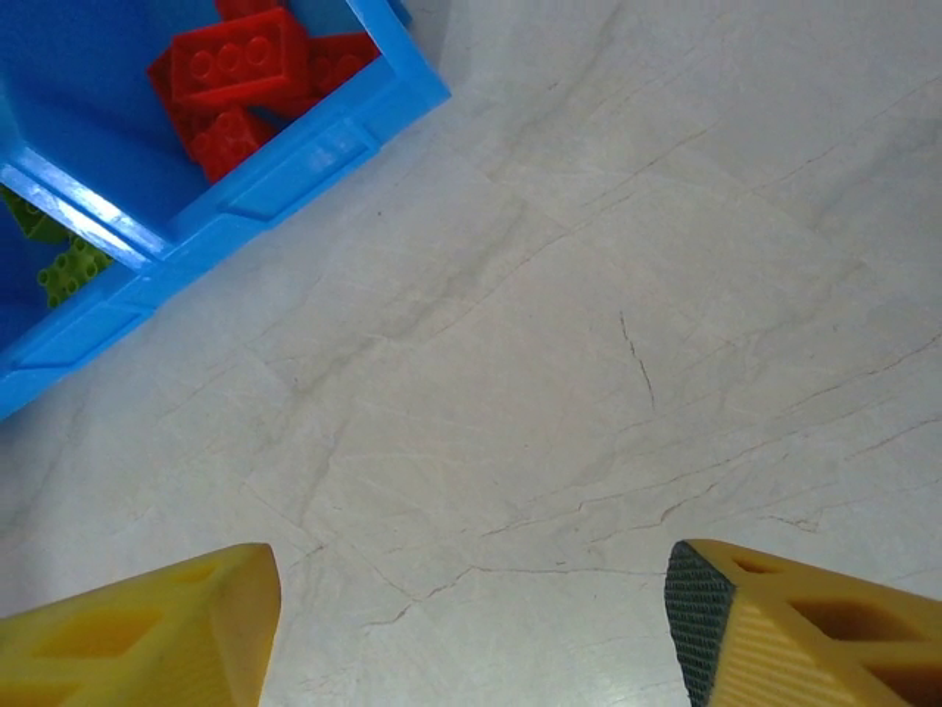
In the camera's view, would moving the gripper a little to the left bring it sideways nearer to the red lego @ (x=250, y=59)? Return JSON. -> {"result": "yes"}
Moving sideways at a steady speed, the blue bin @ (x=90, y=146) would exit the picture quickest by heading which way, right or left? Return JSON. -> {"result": "left"}
